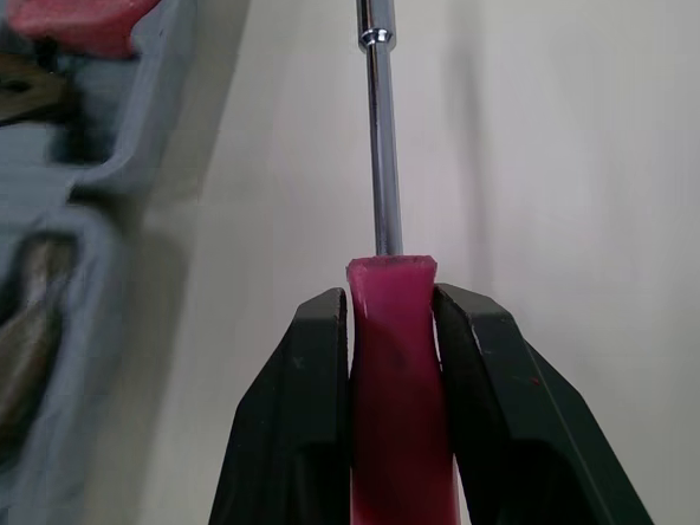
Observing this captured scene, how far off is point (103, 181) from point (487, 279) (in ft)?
0.398

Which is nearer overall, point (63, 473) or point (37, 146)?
point (63, 473)

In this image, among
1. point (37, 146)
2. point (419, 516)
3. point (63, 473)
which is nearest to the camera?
point (419, 516)

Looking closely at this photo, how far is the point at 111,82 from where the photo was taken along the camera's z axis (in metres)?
0.157

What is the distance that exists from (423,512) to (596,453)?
3.2 cm

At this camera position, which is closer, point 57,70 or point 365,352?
point 365,352

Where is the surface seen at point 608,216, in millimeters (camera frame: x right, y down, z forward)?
(78, -14, 139)

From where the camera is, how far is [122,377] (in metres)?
0.137

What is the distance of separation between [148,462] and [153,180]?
0.285 feet

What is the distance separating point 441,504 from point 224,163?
12.0cm

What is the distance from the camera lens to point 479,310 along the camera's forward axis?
0.079m

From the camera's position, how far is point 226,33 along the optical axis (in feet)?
0.539

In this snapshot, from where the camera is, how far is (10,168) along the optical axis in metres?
0.144

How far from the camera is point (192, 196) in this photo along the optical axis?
0.494ft

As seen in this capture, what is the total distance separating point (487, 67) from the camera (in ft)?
0.509

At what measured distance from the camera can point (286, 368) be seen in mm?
69

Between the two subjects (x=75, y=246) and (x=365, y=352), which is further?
(x=75, y=246)

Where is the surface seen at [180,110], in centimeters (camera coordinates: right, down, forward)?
(-5.7, -5.1, 15.4)

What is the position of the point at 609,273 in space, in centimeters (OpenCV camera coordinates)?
(7.6, 0.3, 13.6)

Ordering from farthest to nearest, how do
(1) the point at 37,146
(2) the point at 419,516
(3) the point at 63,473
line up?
(1) the point at 37,146 → (3) the point at 63,473 → (2) the point at 419,516

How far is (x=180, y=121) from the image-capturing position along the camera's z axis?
15.7cm

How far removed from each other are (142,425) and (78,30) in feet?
0.440

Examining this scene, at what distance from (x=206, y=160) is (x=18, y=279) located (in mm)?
68
